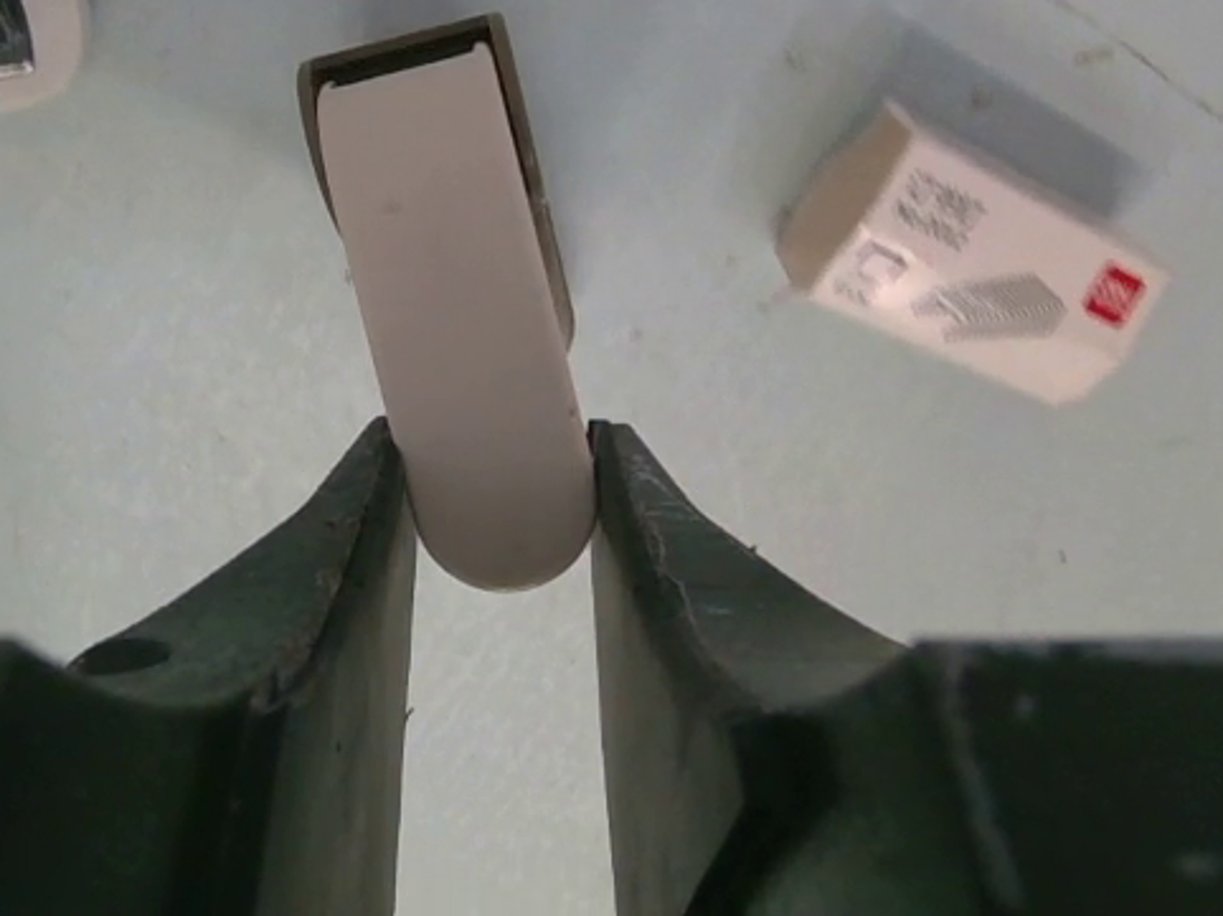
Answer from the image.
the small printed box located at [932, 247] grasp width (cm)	3
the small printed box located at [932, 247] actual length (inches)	2
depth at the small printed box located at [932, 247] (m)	0.16
